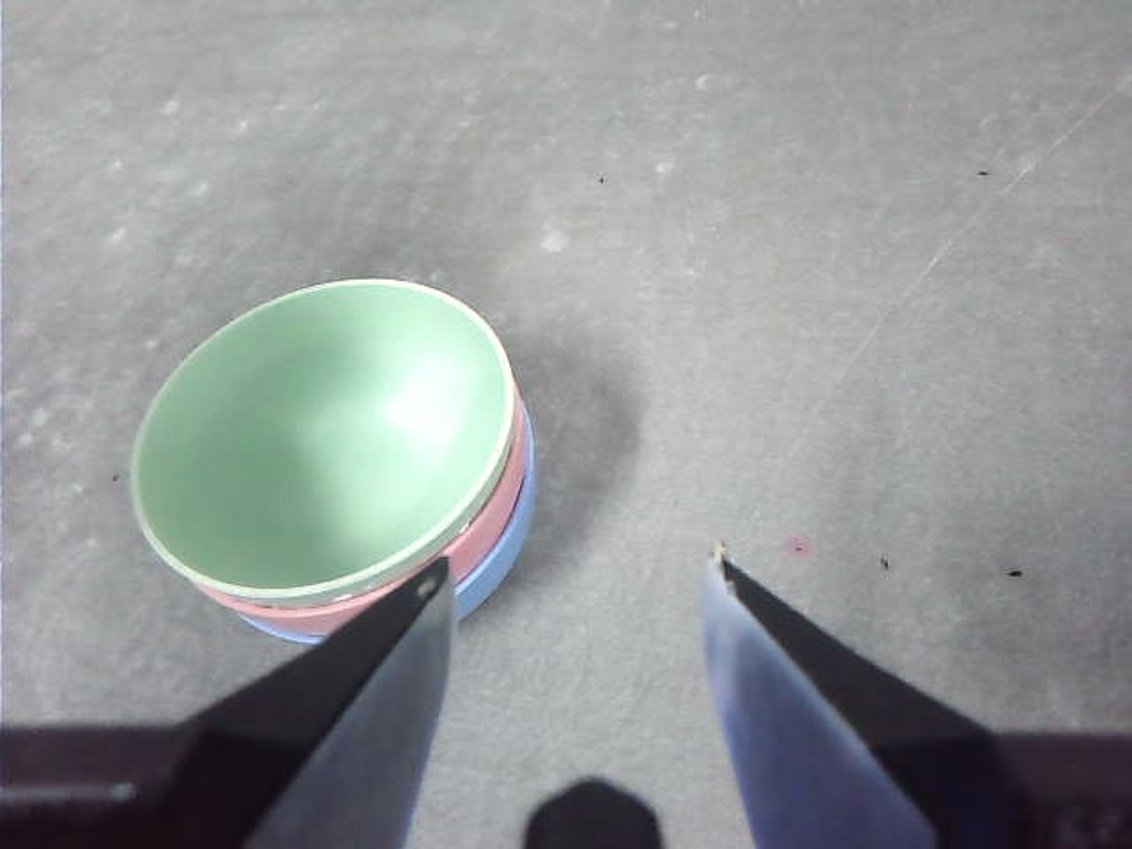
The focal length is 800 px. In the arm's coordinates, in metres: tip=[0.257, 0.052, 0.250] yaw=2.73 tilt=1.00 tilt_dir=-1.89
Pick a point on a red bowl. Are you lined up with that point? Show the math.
Red bowl: pixel (501, 510)
Going straight down, the gripper lands at: (658, 848)
Error right in the picture: about -0.052 m
Error up in the picture: about 0.103 m
Picture right, in the arm's axes = (cos(yaw), sin(yaw)) = (cos(2.73), sin(2.73)) = (-0.916, 0.400)
Picture up, in the arm's axes = (-sin(yaw), cos(yaw)) = (-0.400, -0.916)
Move = error right * picture right + error up * picture up = -0.052 * (-0.916, 0.400) + 0.103 * (-0.400, -0.916) = (0.006, -0.115) m
Goal = tip + move = (0.257, 0.052) + (0.006, -0.115) = (0.263, -0.063) m
Distance to move = sqrt(0.006^2 + (-0.115)^2) = 0.115 m
Lined up (within 0.02 m)? 0.115 >= 0.02, so no
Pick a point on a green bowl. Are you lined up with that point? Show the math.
Green bowl: pixel (328, 434)
Going straight down, the gripper lands at: (658, 848)
Error right in the picture: about -0.151 m
Error up in the picture: about 0.175 m
Picture right, in the arm's axes = (cos(yaw), sin(yaw)) = (cos(2.73), sin(2.73)) = (-0.916, 0.400)
Picture up, in the arm's axes = (-sin(yaw), cos(yaw)) = (-0.400, -0.916)
Move = error right * picture right + error up * picture up = -0.151 * (-0.916, 0.400) + 0.175 * (-0.400, -0.916) = (0.068, -0.221) m
Goal = tip + move = (0.257, 0.052) + (0.068, -0.221) = (0.325, -0.169) m
Distance to move = sqrt(0.068^2 + (-0.221)^2) = 0.231 m
Lined up (within 0.02 m)? 0.231 >= 0.02, so no
